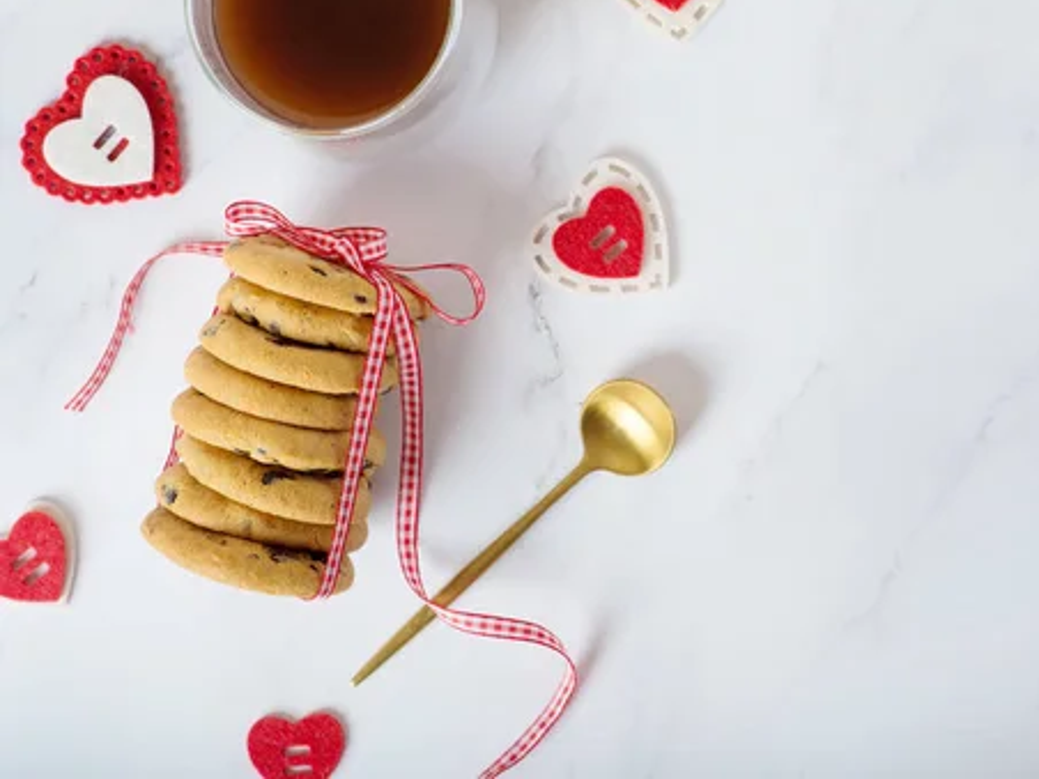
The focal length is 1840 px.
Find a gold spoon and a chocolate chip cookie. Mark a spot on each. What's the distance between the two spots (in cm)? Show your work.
Gold spoon: at (607, 446), depth: about 57.0 cm
Chocolate chip cookie: at (240, 559), depth: about 52.4 cm
Difference across the image: about 10.6 cm
Depth difference = 57.0 - 52.4 = 4.6 cm
Straight-line distance = sqrt(difference across the image^2 + depth difference^2) = sqrt(10.6^2 + 4.6^2) = 11.6 cm
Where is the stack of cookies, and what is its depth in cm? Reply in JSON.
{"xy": [272, 426], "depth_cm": 52.3}
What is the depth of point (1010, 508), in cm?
58.2
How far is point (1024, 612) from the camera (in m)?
0.584
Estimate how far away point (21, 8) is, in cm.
57.4
